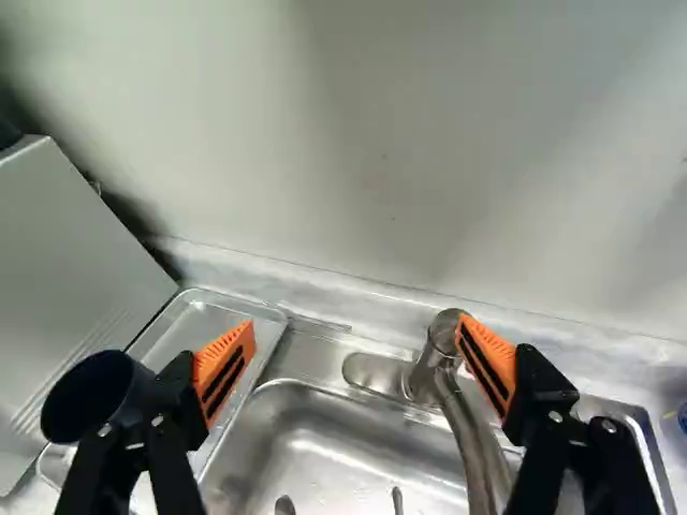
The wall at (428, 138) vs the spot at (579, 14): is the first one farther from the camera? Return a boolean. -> true
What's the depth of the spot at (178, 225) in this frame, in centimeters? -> 46.5cm from the camera.
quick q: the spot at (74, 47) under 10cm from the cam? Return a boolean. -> false
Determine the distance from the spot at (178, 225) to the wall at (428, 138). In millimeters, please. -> Straight line: 451mm.
